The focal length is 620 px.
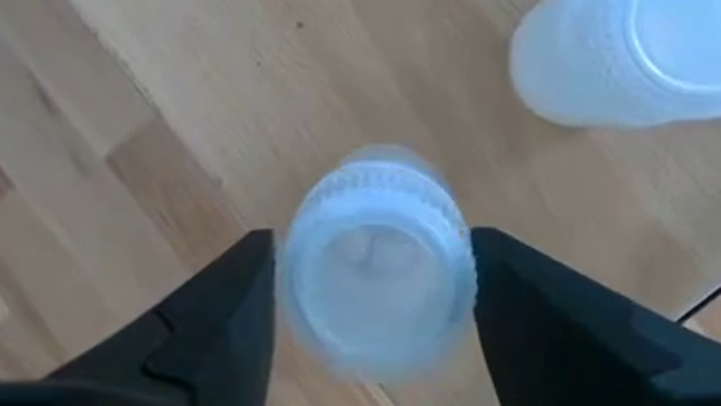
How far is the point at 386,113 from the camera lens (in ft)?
0.511

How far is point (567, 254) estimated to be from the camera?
0.160m

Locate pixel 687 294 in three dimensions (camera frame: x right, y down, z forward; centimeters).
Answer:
(8.1, 2.3, 16.1)

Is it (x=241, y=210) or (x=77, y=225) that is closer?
(x=241, y=210)

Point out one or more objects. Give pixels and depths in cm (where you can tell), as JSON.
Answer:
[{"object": "clear white-capped bottle", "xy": [374, 262]}, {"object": "shelf board", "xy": [140, 52], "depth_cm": 15.3}]

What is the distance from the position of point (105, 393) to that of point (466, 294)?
0.228 ft

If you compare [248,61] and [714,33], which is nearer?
[714,33]

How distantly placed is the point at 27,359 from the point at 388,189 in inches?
11.37

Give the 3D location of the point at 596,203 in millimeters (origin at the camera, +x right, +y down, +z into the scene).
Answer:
(59, 0, 159)

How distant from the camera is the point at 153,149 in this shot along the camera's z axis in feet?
0.988

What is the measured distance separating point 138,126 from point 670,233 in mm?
238

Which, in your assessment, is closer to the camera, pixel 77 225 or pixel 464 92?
pixel 464 92

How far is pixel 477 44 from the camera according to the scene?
0.154 m

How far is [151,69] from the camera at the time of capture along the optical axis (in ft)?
0.505

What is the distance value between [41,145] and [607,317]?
0.297 m

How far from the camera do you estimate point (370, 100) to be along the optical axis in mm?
155

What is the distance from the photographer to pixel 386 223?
0.100 m

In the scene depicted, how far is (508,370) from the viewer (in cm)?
9.2
